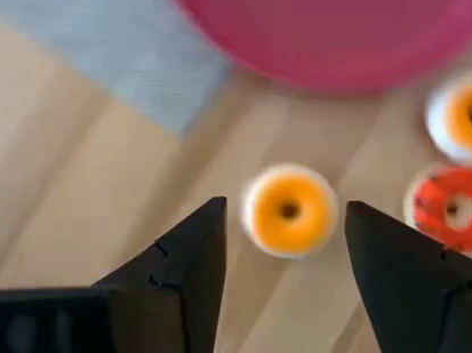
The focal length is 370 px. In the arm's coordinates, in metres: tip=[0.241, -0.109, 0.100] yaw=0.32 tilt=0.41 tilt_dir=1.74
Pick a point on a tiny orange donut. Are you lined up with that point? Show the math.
Tiny orange donut: at (288, 210)
Where the gripper would land: (263, 193)
Offset right in the image: about 0.016 m
Offset up in the image: about -0.012 m
Image right, in the arm's axes = (cos(yaw), sin(yaw)) = (cos(0.32), sin(0.32)) = (0.949, 0.315)
Image up, in the arm's axes = (-sin(yaw), cos(yaw)) = (-0.315, 0.949)
Move = offset right * image right + offset up * image up = 0.016 * (0.949, 0.315) + (-0.012) * (-0.315, 0.949) = (0.019, -0.006) m
New position = tip + move = (0.241, -0.109) + (0.019, -0.006) = (0.260, -0.115) m
Length of the move = sqrt(0.019^2 + (-0.006)^2) = 0.01992 m
Lined up (within 0.02 m)? 0.01992 < 0.02, so yes
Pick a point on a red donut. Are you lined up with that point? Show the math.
Red donut: at (456, 207)
Where the gripper would land: (263, 193)
Offset right in the image: about 0.122 m
Offset up in the image: about -0.010 m
Image right, in the arm's axes = (cos(yaw), sin(yaw)) = (cos(0.32), sin(0.32)) = (0.949, 0.315)
Image up, in the arm's axes = (-sin(yaw), cos(yaw)) = (-0.315, 0.949)
Move = offset right * image right + offset up * image up = 0.122 * (0.949, 0.315) + (-0.010) * (-0.315, 0.949) = (0.119, 0.029) m
New position = tip + move = (0.241, -0.109) + (0.119, 0.029) = (0.360, -0.080) m
Length of the move = sqrt(0.119^2 + 0.029^2) = 0.122 m
Lined up (within 0.02 m)? 0.122 >= 0.02, so no
